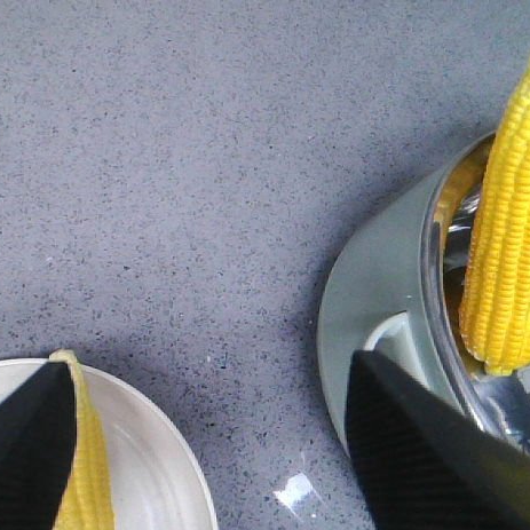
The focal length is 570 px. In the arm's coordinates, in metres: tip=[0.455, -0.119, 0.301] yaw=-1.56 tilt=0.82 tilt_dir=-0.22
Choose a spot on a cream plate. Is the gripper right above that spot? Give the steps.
Cream plate: pixel (163, 504)
Going straight down, the gripper lands at: (112, 455)
Gap right in the picture ≈ 0.033 m
Gap up in the picture ≈ -0.021 m
Picture right, in the arm's axes = (cos(yaw), sin(yaw)) = (cos(-1.56), sin(-1.56)) = (0.011, -1.000)
Picture up, in the arm's axes = (-sin(yaw), cos(yaw)) = (1.000, 0.011)
Move = gap right × picture right + gap up × picture up = 0.033 × (0.011, -1.000) + (-0.021) × (1.000, 0.011) = (-0.021, -0.033) m
Goal = tip + move = (0.455, -0.119) + (-0.021, -0.033) = (0.434, -0.152) m
Length of the move = √((-0.021)² + (-0.033)²) = 0.039 m
Lined up (within 0.02 m)? 0.039 ≥ 0.02, so no
